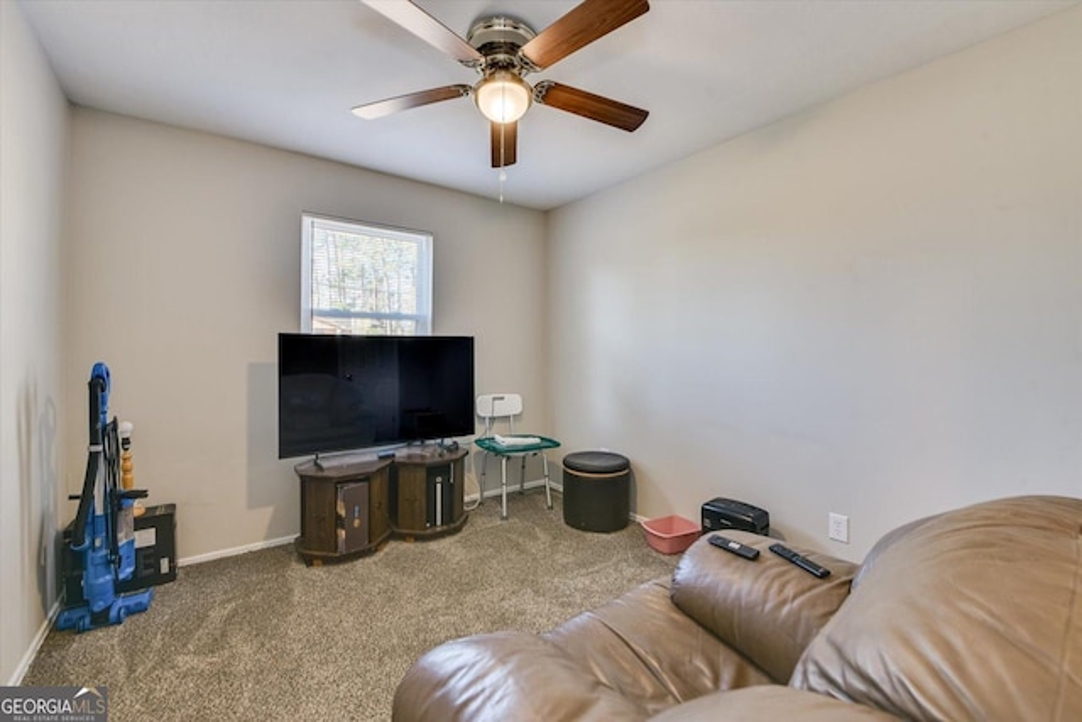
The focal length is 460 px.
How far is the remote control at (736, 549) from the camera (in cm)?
139.9
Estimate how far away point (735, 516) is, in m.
2.636
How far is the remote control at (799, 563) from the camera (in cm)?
128.4
